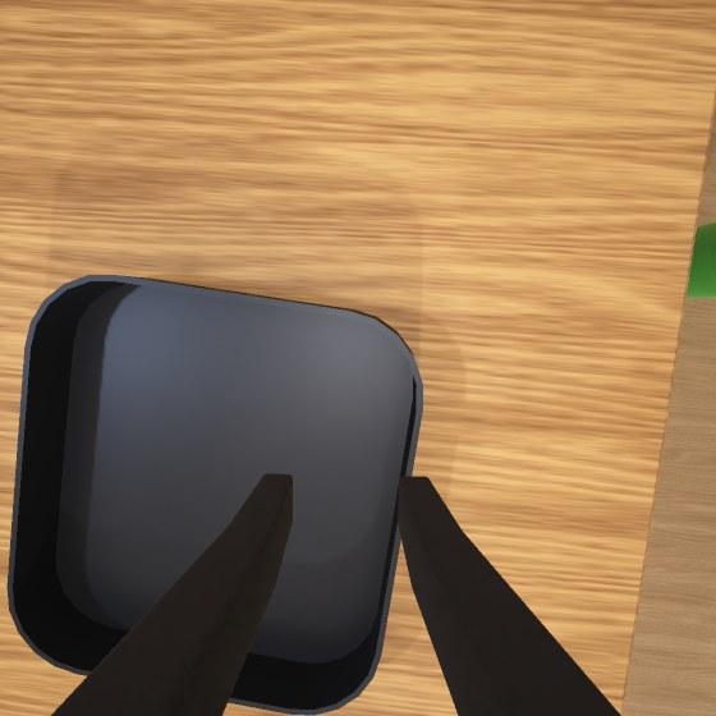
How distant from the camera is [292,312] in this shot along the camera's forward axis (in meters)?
0.19

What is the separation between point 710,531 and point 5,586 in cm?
100.8

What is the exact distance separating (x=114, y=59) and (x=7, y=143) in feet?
0.17

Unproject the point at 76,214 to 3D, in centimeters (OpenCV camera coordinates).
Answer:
(-10.9, -5.6, 19.5)

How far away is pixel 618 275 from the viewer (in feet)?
0.61

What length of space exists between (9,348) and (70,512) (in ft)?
0.23

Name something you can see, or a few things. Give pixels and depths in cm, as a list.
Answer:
- tray (183, 455): 20.0 cm

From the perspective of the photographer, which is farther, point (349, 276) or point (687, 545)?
point (687, 545)

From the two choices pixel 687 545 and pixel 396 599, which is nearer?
pixel 396 599

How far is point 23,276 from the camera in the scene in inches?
7.84

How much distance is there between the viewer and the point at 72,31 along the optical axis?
188mm

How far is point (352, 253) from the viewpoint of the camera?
19.0 cm

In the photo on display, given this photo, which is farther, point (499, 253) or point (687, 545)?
point (687, 545)

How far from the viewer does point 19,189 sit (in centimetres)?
19.5

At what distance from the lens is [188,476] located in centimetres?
20.1

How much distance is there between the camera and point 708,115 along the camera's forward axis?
0.583 feet

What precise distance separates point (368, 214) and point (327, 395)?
0.07 m

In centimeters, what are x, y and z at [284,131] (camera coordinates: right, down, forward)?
(-2.7, -8.4, 18.7)
